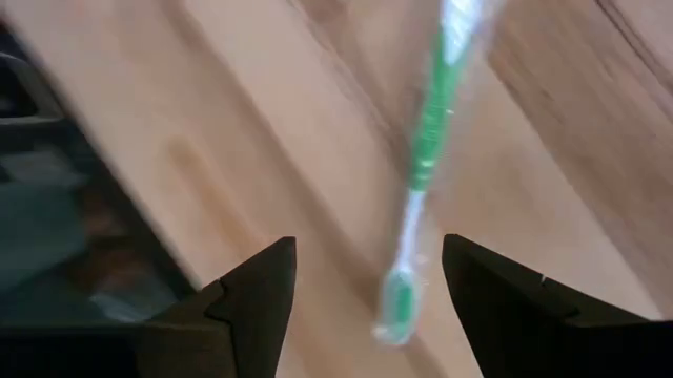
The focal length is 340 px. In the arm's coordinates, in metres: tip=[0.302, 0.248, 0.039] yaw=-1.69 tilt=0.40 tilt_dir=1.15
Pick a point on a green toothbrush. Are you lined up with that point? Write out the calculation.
Green toothbrush: pixel (427, 137)
Spot straight below the gripper: (403, 209)
Gap right in the image ≈ 0.008 m
Gap up in the image ≈ 0.031 m
Image right, in the arm's axes = (cos(yaw), sin(yaw)) = (cos(-1.69), sin(-1.69)) = (-0.119, -0.993)
Image up, in the arm's axes = (-sin(yaw), cos(yaw)) = (0.993, -0.119)
Move = gap right × image right + gap up × image up = 0.008 × (-0.119, -0.993) + 0.031 × (0.993, -0.119) = (0.030, -0.012) m
Target = tip + move = (0.302, 0.248) + (0.030, -0.012) = (0.332, 0.236) m
Distance to move = √(0.030² + (-0.012)²) = 0.032 m
Lined up (within 0.02 m)? 0.032 ≥ 0.02, so no
